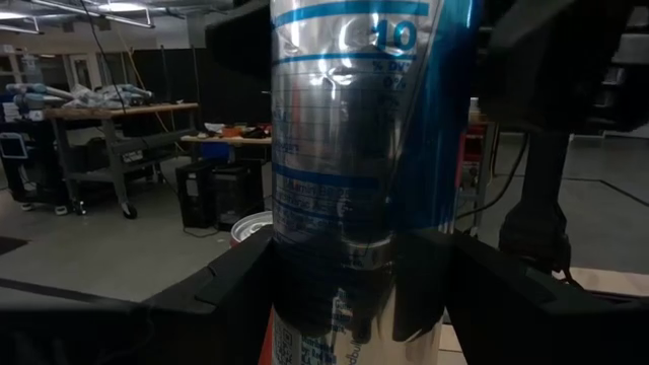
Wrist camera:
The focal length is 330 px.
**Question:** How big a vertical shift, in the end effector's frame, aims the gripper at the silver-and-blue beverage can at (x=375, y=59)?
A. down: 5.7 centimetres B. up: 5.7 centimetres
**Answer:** B.

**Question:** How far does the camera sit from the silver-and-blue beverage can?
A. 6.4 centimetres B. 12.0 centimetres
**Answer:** A.

